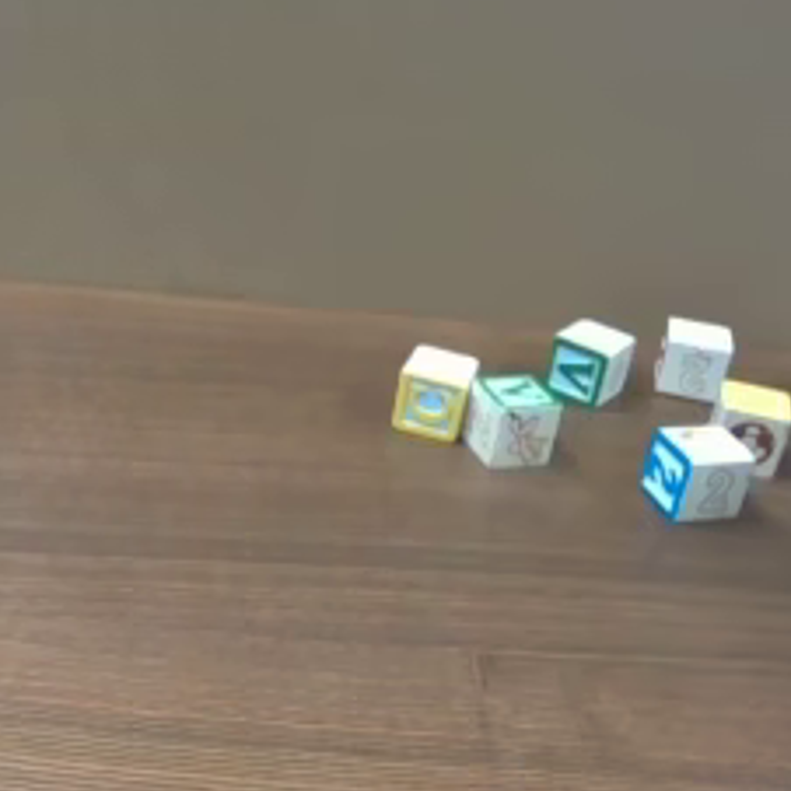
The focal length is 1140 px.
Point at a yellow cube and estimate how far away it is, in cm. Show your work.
Position in the image: (442, 369)
Opposite edges: (419, 436), (444, 352)
Span in pixels = sqrt((444 - 419)**2 + (436 - 352)**2) = 88 px
Physical span ~ 4.0 cm
Depth = focal length * physical span / span in pixels = 1140 * 4.0 / 88 = 51.8 cm
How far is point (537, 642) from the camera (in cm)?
39.7
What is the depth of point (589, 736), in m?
0.359
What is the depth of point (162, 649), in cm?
37.9
